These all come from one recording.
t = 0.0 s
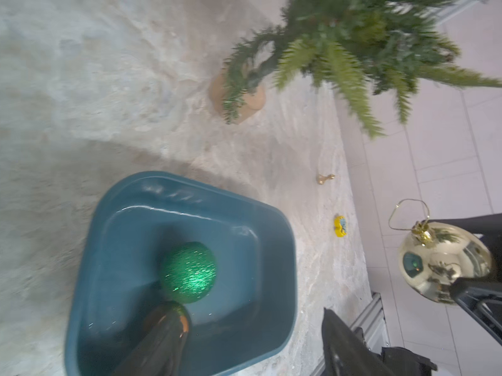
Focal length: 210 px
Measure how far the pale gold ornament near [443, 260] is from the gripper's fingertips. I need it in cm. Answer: 16.4 cm
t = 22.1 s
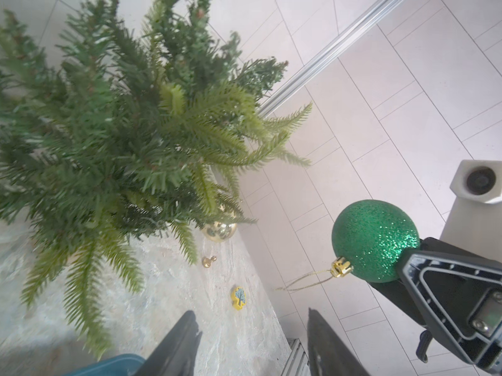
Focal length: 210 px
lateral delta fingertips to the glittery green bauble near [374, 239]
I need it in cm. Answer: 8.2 cm right
